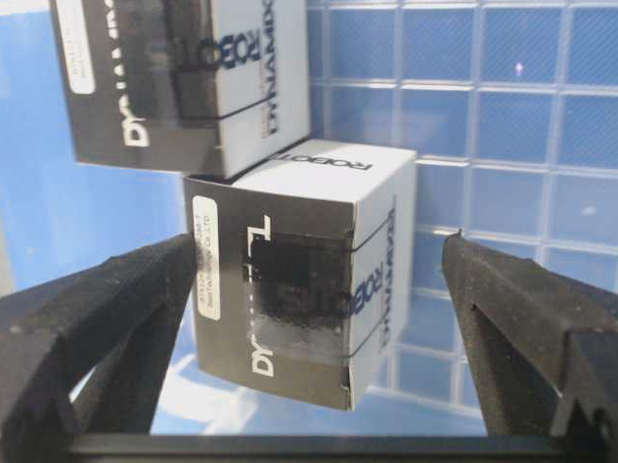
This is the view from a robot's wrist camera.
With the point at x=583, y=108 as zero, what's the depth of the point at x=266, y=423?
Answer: 7.7 centimetres behind.
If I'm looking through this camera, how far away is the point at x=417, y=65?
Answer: Roughly 18.2 centimetres.
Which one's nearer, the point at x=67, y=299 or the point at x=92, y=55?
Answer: The point at x=67, y=299 is closer to the camera.
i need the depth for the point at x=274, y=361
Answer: It's roughly 16.9 centimetres from the lens.
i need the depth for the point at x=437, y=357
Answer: 21.4 centimetres or so.
